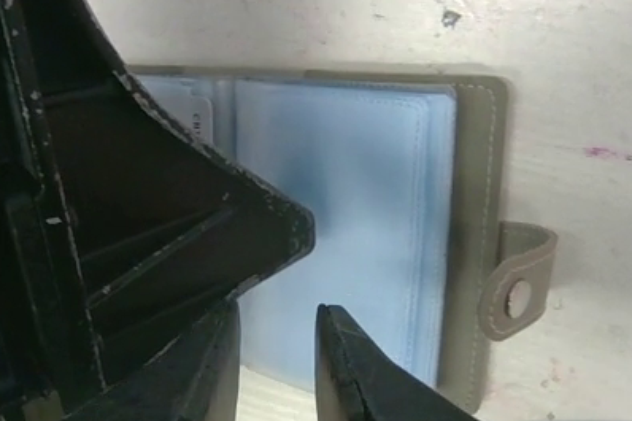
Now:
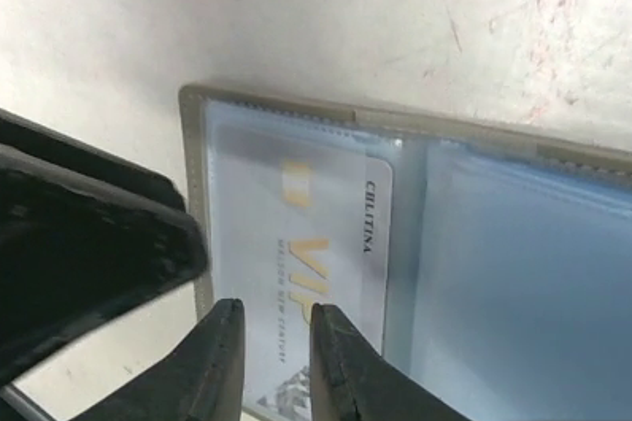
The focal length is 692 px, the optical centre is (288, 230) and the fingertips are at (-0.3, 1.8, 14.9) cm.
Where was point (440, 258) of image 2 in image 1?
[250, 160]
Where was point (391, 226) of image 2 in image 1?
[213, 144]
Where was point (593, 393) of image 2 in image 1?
[360, 233]
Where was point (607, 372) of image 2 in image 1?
[364, 214]
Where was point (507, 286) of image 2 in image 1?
[295, 169]
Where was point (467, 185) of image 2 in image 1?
[263, 101]
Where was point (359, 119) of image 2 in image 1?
[183, 72]
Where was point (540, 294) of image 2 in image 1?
[317, 168]
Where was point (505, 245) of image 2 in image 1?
[291, 140]
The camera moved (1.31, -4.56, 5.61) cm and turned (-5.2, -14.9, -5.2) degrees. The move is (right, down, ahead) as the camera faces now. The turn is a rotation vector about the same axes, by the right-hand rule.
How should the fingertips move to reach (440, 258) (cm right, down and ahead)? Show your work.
In image 1: (250, 160)
Lens distortion: small
Corrected for the turn = (250, 160) rotated by (5.2, 14.9, 5.2) degrees = (442, 98)
Shift in y = 98 - 258 = -160 px
Pixels from centre = 98 - 230 = -132 px
Depth = (focal length * move down - pixels from centre * move ahead) / shift = (692 * (-4.56) - (-132) * 5.61) / (-160) = (-3155.52 - (-740.52)) / (-160) = -2415 / (-160) = 15.1 cm
Right of the camera = (x - centre x) * depth / focal length = (440 - 288) * 15.1 / 692 = 3.3 cm
Down from the camera = (y - centre y) * depth / focal length = (258 - 230) * 15.1 / 692 = 0.6 cm
Offset = (right, down, depth) - fingertips = (3.3, 0.6, 15.1) - (-0.3, 1.8, 14.9) = (3.6, -1.2, 0.2) cm
Is that point where the fingertips would close? maybe
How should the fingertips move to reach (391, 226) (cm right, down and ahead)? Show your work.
In image 1: (213, 144)
Lens distortion: small
Corrected for the turn = (213, 144) rotated by (5.2, 14.9, 5.2) degrees = (405, 80)
Shift in y = 80 - 226 = -146 px
Pixels from centre = 80 - 230 = -150 px
Depth = (focal length * move down - pixels from centre * move ahead) / shift = (692 * (-4.56) - (-150) * 5.61) / (-146) = (-3155.52 - (-841.5)) / (-146) = -2314.02 / (-146) = 15.8 cm
Right of the camera = (x - centre x) * depth / focal length = (391 - 288) * 15.8 / 692 = 2.4 cm
Down from the camera = (y - centre y) * depth / focal length = (226 - 230) * 15.8 / 692 = -0.1 cm
Offset = (right, down, depth) - fingertips = (2.4, -0.1, 15.8) - (-0.3, 1.8, 14.9) = (2.7, -1.9, 0.9) cm
Is that point where the fingertips would close? no
